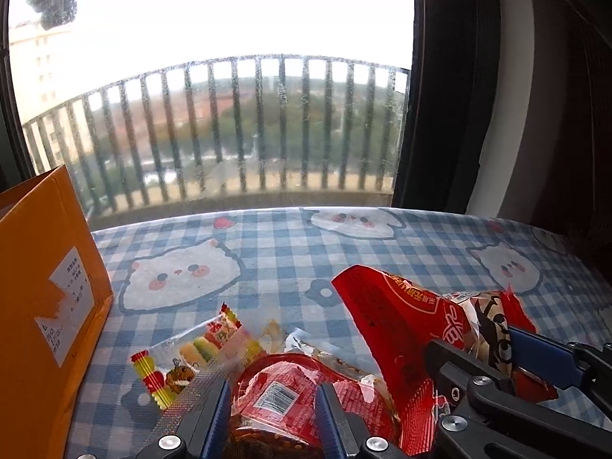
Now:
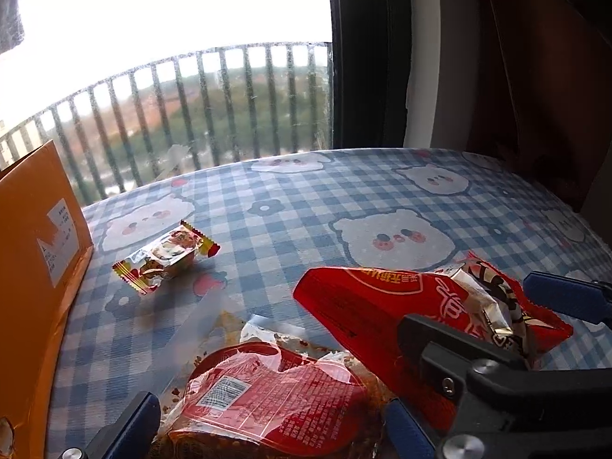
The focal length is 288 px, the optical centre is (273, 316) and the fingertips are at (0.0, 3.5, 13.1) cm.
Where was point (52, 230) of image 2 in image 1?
[57, 298]
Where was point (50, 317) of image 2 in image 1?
[54, 408]
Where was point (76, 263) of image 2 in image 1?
[89, 324]
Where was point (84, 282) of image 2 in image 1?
[97, 352]
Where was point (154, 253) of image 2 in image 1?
[186, 355]
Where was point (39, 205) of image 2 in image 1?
[40, 266]
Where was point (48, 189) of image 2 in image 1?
[54, 239]
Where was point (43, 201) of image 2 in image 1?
[46, 259]
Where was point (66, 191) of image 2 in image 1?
[78, 234]
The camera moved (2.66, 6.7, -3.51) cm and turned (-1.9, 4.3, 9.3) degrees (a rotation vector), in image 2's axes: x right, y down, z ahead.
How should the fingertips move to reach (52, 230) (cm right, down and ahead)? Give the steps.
Same point in image 1: (57, 298)
Lens distortion: too large to triangulate
Estimated depth ≈ 15.4 cm
Right of the camera ≈ -15.8 cm
Down from the camera ≈ -6.1 cm
Offset = (right, down, depth) - fingertips = (-15.8, -6.1, 15.4) - (0.0, 3.5, 13.1) = (-15.8, -9.6, 2.3) cm
Between the fingers? no
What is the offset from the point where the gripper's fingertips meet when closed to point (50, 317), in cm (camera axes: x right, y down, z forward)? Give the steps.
Same point in image 1: (54, 408)
Lens distortion: too large to triangulate
Estimated depth ≈ 15.3 cm
Right of the camera ≈ -15.2 cm
Down from the camera ≈ 0.1 cm
Offset = (right, down, depth) - fingertips = (-15.2, 0.1, 15.3) - (0.0, 3.5, 13.1) = (-15.2, -3.4, 2.2) cm
Between the fingers? no
